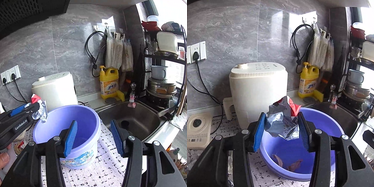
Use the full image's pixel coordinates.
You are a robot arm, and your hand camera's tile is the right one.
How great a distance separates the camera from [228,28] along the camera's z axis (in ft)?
0.977

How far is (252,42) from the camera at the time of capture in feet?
1.280

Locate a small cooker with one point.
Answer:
[196, 130]

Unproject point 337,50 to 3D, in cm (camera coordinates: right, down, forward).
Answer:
(44.2, -33.1, 56.3)

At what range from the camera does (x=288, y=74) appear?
1.890 feet

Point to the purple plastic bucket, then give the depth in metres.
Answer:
(324, 121), 0.230 metres

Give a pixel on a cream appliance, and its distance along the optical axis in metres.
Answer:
(257, 88), 0.256 metres

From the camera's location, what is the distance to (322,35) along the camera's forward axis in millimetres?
489

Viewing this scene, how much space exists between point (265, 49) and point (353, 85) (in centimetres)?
60.4

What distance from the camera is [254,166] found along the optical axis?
0.750ft

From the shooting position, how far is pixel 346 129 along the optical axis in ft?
1.563

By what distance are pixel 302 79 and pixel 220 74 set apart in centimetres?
47.8

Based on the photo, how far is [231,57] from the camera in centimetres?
37.4

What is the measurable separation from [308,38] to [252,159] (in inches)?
28.09

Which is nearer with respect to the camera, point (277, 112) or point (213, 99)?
point (277, 112)

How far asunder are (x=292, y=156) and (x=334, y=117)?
482 millimetres

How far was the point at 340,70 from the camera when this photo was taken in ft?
1.915

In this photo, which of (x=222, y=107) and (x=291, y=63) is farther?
(x=291, y=63)

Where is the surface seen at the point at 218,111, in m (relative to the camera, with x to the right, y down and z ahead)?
(-0.343, 0.099, 0.420)

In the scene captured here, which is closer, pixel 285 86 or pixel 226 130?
pixel 285 86
